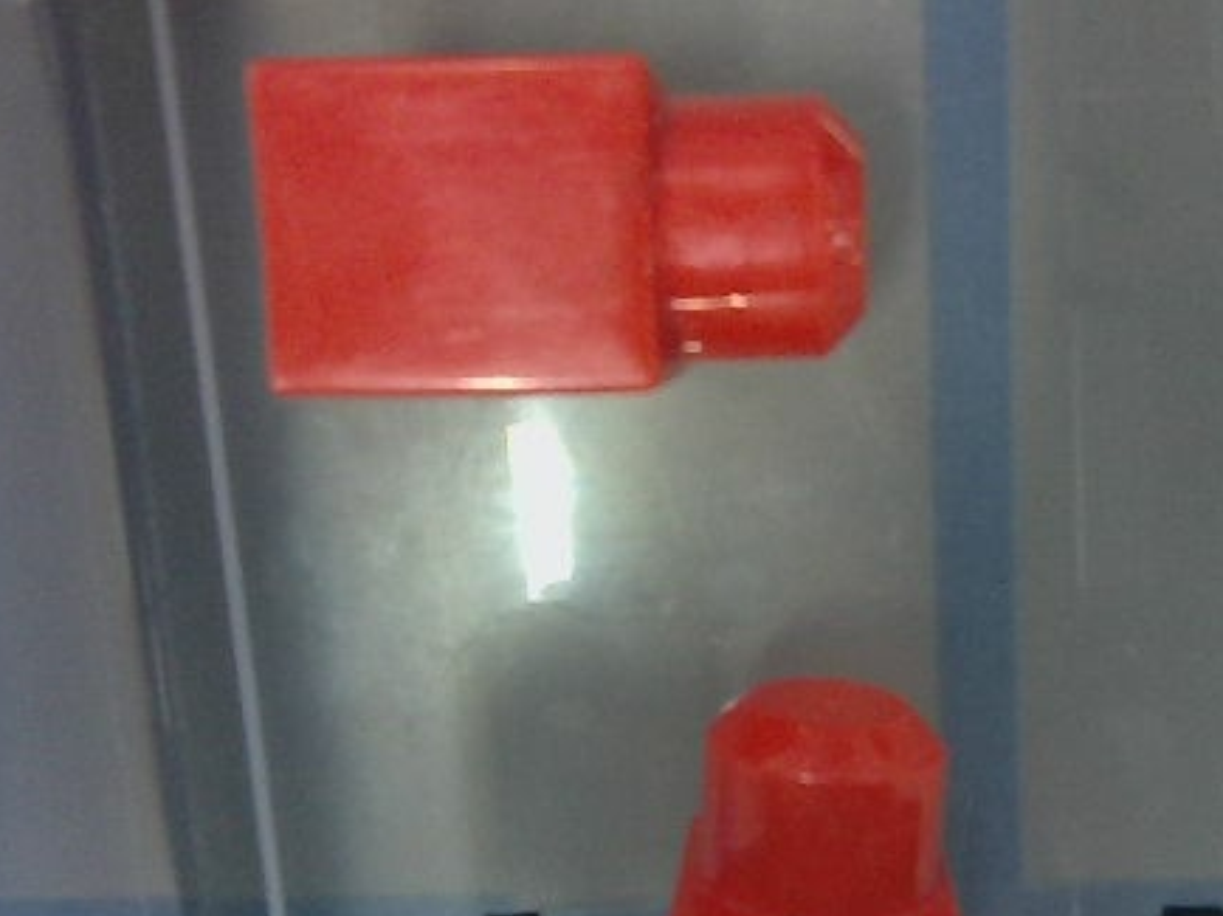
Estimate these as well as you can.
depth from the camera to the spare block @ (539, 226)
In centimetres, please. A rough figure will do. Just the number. 12
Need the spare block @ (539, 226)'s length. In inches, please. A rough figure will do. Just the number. 2
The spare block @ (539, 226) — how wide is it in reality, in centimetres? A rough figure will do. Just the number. 3
